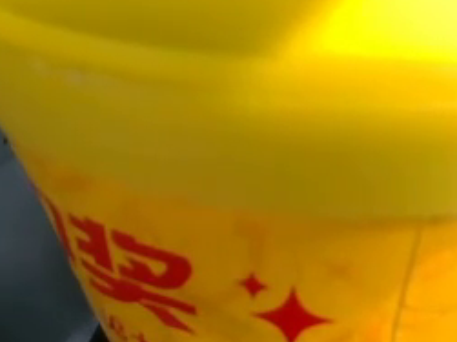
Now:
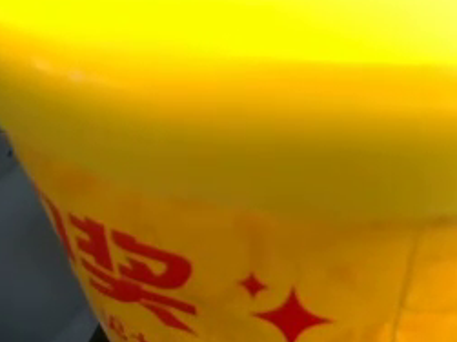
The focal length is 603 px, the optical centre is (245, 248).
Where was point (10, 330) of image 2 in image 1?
[28, 317]
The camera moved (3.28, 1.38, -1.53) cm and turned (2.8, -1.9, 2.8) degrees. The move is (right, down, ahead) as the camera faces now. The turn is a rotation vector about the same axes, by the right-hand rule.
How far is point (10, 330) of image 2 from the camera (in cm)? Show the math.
Match in image 1: (28, 317)
Lens distortion: small
Corrected for the turn = (28, 317) rotated by (-2.8, 1.9, -2.8) degrees = (53, 356)
Parallax in x = 53 − 10 = 43 px
Pixels from centre = 53 − 245 = -192 px
Depth = (focal length × move right − pixels from centre × move ahead) ÷ parallax = (603 × 3.28 − (-192) × (-1.53)) ÷ 43 = (1977.84 − 293.76) ÷ 43 = 1684.08 ÷ 43 = 39.2 cm
